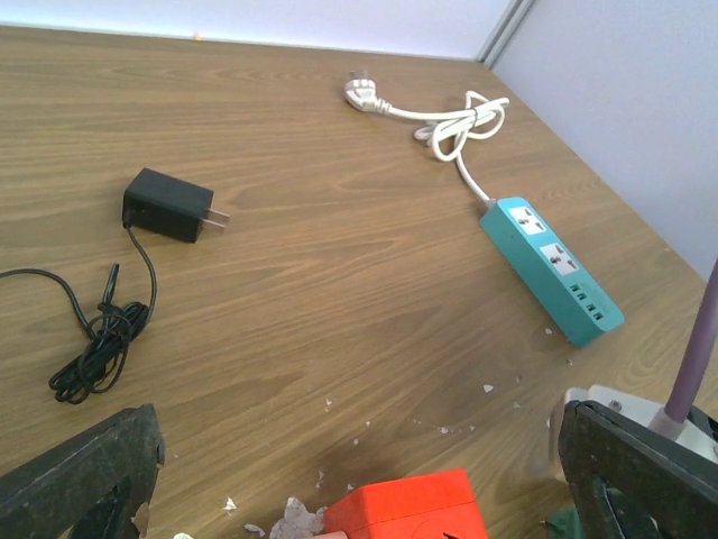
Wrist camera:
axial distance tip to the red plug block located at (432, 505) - 6.3 cm
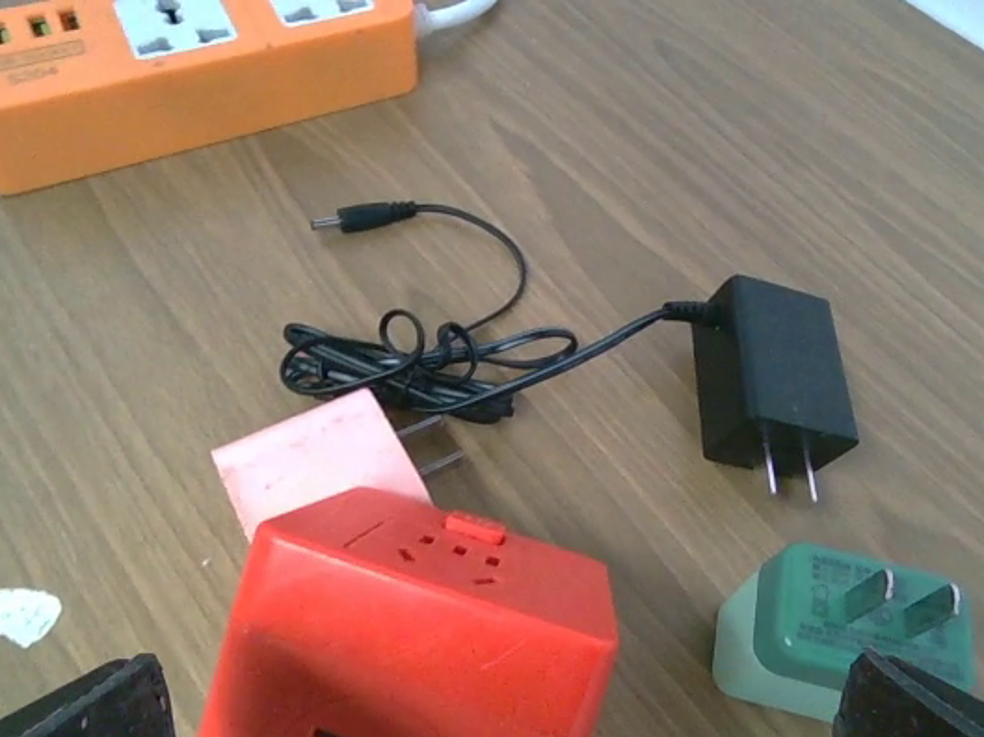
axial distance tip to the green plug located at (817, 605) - 4.7 cm
